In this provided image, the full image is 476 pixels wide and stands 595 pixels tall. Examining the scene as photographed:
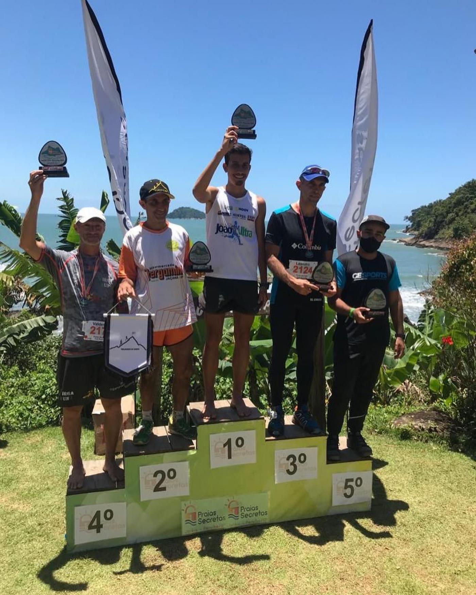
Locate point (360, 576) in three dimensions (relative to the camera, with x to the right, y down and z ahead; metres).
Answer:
(0.81, 1.83, 2.94)

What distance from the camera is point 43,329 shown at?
22.5 ft

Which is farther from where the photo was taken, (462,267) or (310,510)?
(462,267)

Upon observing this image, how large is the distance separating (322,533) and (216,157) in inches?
114

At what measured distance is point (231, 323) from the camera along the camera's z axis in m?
6.61

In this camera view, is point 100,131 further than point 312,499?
Yes

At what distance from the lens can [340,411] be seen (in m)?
3.79

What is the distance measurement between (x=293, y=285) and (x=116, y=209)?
97.1 inches

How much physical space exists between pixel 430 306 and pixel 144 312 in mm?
7701

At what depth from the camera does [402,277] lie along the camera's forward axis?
35.9m

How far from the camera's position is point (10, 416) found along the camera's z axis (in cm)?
552

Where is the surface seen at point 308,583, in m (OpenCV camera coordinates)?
(0.45, 1.83, 2.86)

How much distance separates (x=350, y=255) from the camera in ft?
12.0

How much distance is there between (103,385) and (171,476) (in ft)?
2.81

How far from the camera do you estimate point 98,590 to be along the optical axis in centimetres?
277

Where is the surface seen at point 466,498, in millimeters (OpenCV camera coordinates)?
(1965, 1728, 3846)

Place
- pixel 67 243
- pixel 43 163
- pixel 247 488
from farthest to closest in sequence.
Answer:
pixel 67 243, pixel 247 488, pixel 43 163

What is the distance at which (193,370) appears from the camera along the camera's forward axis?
19.1ft

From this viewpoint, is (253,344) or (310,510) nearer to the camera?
(310,510)

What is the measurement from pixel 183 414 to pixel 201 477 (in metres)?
0.51

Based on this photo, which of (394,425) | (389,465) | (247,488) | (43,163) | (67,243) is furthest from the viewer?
(67,243)

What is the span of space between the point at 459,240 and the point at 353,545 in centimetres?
577

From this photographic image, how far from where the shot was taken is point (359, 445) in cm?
386
